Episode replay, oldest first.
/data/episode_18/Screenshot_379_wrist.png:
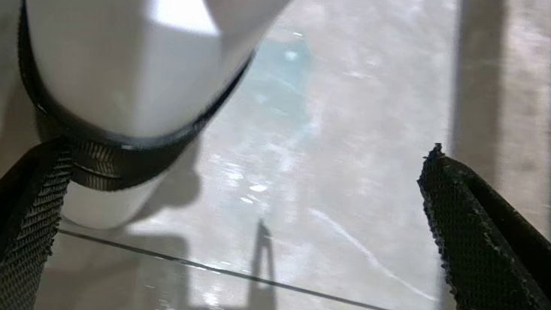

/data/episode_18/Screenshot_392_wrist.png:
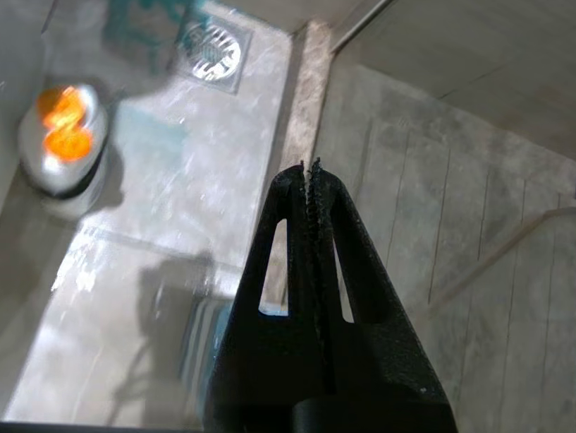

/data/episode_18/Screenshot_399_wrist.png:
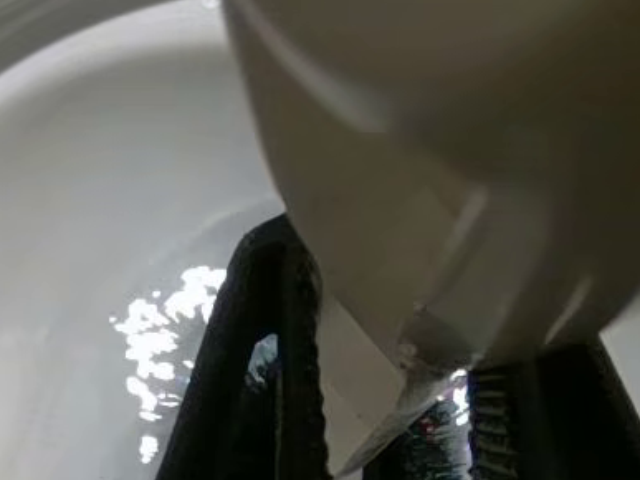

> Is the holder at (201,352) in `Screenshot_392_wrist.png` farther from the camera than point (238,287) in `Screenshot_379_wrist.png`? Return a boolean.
true
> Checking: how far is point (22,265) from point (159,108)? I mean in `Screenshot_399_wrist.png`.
6.3 cm
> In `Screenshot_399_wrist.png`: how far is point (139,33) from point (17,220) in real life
6.7 cm
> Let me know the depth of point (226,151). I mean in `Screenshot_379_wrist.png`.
31.8 cm
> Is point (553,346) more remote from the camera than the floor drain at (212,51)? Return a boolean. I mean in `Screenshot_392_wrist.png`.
true
